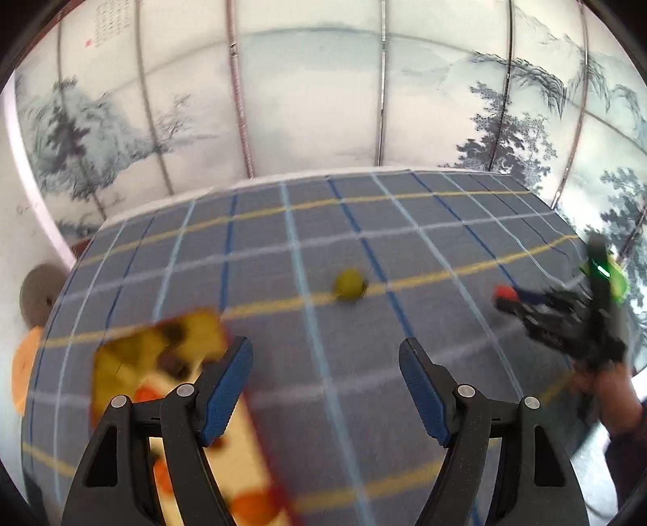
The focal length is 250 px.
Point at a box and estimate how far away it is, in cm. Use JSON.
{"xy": [161, 356], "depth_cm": 22.3}
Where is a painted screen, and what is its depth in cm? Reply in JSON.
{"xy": [324, 101], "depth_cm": 71.2}
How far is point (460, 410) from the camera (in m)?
0.063
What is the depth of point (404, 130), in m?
0.800
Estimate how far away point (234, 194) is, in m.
0.507
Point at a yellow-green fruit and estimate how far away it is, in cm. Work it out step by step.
Pixel: (350, 284)
Edges: (334, 280), (366, 290)
Apparent size = sqrt((366 - 334)**2 + (290 - 280)**2) = 34 px
Physical size ~ 3.9 cm
Distance = focal length * physical size / apparent size = 250 * 3.9 / 34 = 28.7 cm
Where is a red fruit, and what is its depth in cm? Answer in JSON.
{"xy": [504, 290], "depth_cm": 23.7}
